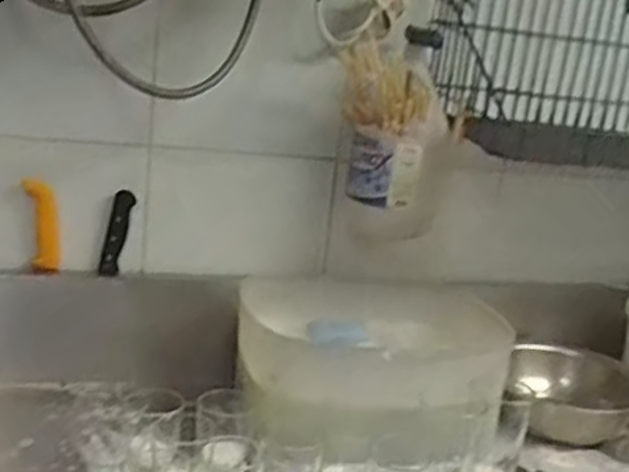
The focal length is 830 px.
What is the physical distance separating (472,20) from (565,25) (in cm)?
15.8

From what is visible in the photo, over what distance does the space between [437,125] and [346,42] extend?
178mm

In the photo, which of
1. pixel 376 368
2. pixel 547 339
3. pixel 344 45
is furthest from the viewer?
pixel 547 339

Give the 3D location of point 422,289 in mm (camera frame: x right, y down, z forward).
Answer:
(162, 80, 1240)

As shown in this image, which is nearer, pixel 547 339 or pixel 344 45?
pixel 344 45

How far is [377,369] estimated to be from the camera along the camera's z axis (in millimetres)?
1018

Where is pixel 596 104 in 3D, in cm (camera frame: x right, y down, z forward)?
(47.6, -22.1, 138.8)

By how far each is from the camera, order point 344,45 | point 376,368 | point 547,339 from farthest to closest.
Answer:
point 547,339, point 344,45, point 376,368

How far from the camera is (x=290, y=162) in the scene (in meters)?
1.302

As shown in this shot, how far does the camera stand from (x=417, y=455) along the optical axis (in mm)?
1010

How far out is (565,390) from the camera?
4.371 feet

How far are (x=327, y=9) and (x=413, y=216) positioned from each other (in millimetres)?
330

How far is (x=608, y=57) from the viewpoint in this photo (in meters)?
1.325

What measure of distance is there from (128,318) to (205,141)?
0.300m

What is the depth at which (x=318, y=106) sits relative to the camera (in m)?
1.255

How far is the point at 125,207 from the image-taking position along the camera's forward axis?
1229 mm

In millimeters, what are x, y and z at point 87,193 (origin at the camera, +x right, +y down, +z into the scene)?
(-329, -62, 1206)

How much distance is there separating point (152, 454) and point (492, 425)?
45.6 centimetres

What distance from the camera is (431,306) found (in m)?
1.243

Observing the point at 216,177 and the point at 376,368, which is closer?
the point at 376,368

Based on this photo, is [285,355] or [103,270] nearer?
[285,355]

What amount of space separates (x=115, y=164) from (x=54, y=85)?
0.136 metres

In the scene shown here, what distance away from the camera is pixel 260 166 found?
1311 mm
